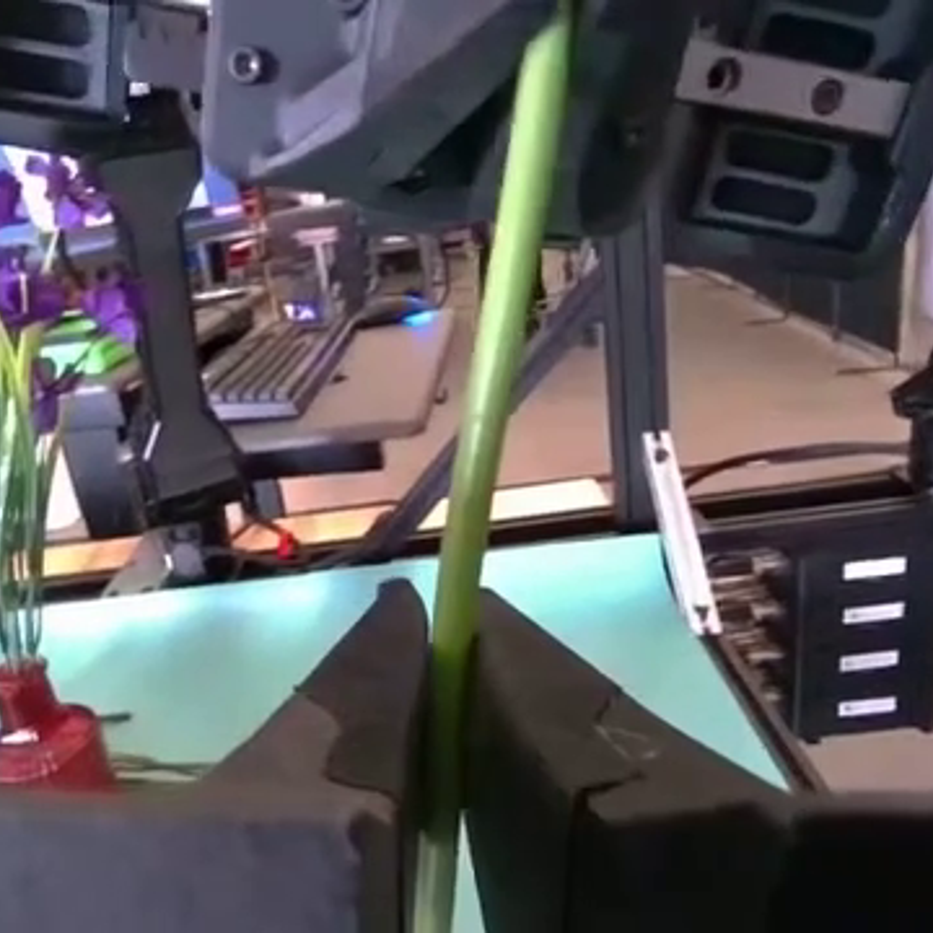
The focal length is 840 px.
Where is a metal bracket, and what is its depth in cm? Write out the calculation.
Pixel: (675, 519)
Opposite edges: (653, 434), (702, 633)
Size in the image = √((702 - 653)² + (633 - 434)²) = 205 px
Physical size ≈ 14.7 cm
Distance from the camera = focal length × physical size / size in the image = 840 × 14.7 / 205 = 60.2 cm
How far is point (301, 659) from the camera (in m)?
0.576
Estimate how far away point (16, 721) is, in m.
0.399
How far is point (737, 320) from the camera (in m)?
4.360
